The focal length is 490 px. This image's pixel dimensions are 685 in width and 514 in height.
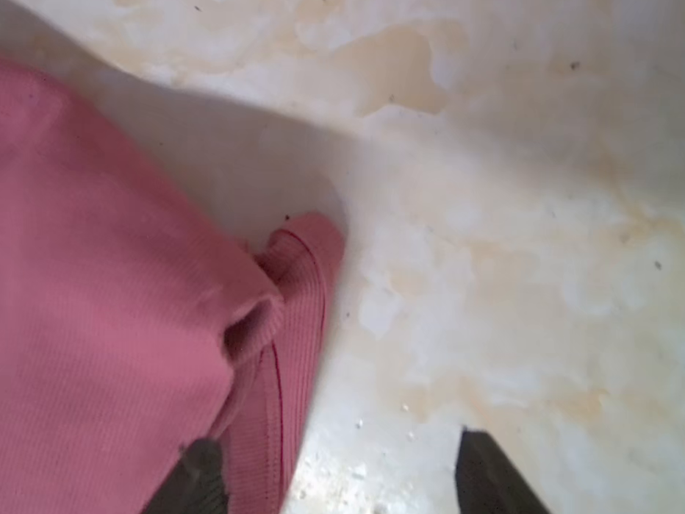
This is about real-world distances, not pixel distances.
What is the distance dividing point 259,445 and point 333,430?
0.092ft

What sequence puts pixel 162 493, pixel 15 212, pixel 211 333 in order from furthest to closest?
pixel 15 212, pixel 211 333, pixel 162 493

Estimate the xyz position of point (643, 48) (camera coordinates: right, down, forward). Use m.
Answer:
(0.094, -0.061, 0.150)

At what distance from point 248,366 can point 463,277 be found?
0.251 feet

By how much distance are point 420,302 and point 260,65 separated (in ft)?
0.321

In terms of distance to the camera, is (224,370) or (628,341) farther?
(628,341)

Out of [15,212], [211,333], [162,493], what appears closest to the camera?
[162,493]

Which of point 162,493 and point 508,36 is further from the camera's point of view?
point 508,36

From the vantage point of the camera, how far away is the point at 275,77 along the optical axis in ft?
0.567

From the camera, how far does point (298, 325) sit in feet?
0.553

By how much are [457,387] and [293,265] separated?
2.77 inches

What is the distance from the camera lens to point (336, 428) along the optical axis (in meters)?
0.192

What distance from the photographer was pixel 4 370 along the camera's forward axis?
17.1 centimetres

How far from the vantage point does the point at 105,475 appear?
0.166 meters

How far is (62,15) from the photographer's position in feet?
0.605

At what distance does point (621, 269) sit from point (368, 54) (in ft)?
0.349

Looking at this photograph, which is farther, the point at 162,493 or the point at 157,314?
the point at 157,314

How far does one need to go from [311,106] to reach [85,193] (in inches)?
3.12

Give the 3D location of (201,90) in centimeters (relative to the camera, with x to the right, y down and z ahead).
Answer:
(-5.3, -5.9, 17.9)

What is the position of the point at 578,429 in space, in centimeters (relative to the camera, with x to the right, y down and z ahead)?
(7.9, 5.3, 17.5)

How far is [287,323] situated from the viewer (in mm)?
166

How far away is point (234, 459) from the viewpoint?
0.578 ft

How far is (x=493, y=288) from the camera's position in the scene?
0.563 ft
